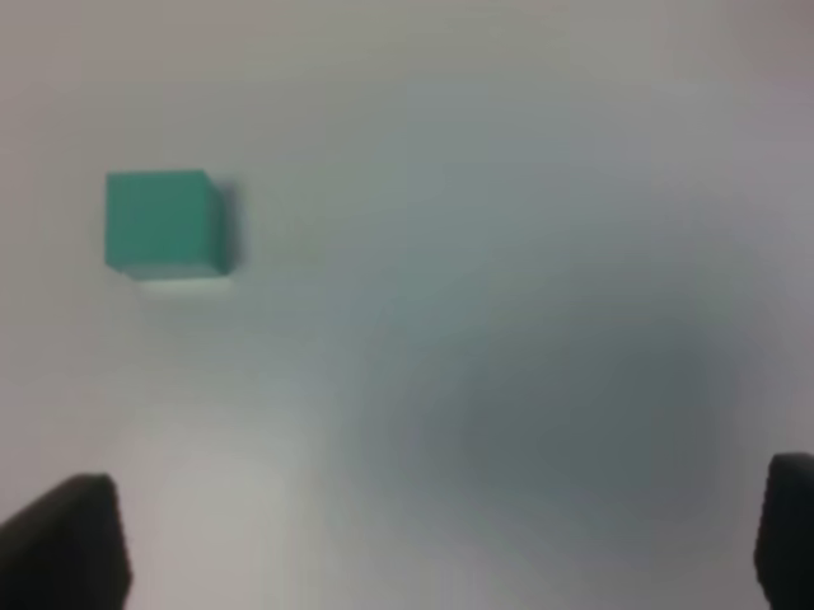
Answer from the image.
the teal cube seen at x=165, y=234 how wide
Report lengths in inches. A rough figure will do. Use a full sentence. The estimated width of the teal cube seen at x=165, y=234 is 2in.
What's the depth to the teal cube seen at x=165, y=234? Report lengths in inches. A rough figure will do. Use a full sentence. From the lens, the teal cube seen at x=165, y=234 is about 13in away.
